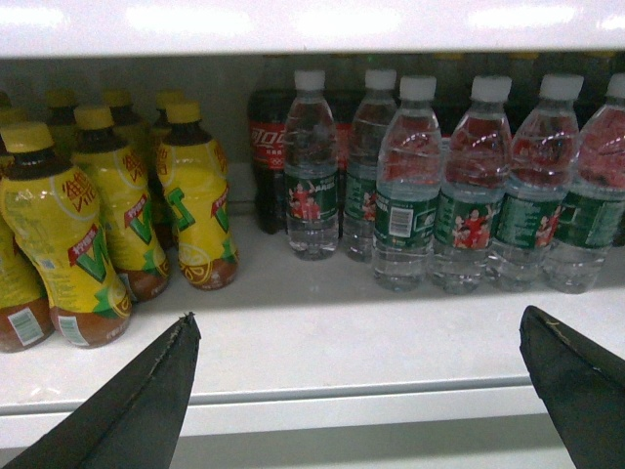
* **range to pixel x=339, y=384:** 34.1 centimetres.
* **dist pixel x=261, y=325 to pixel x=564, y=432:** 34.0 centimetres.
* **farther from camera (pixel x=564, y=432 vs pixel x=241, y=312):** Pixel x=241, y=312.
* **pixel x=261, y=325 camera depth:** 40.3 centimetres.
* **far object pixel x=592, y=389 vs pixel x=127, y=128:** Pixel x=127, y=128.
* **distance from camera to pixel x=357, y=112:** 42.8 centimetres.
